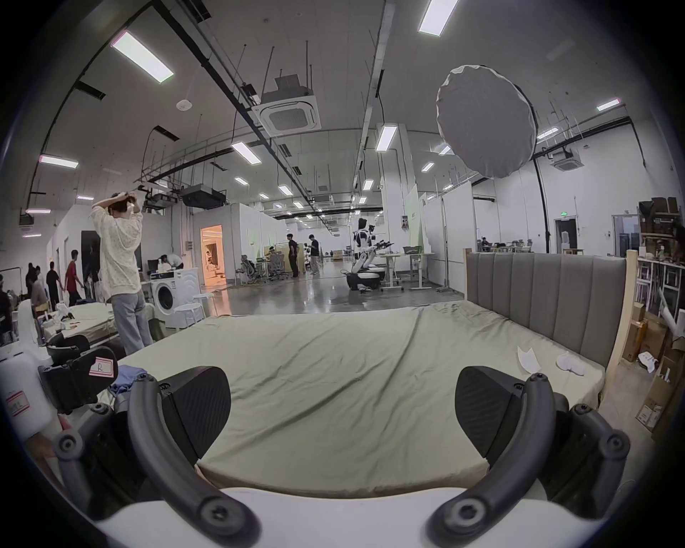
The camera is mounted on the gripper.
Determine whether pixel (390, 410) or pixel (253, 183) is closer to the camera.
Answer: It looks like pixel (390, 410) is nearer.
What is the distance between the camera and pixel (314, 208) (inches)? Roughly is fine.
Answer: Roughly 322 inches from the viewpoint.
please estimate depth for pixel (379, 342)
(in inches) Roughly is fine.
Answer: Estimated at 33 inches.
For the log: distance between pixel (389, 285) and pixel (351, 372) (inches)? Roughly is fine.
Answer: Roughly 150 inches.
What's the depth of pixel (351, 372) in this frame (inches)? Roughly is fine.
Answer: About 25 inches.
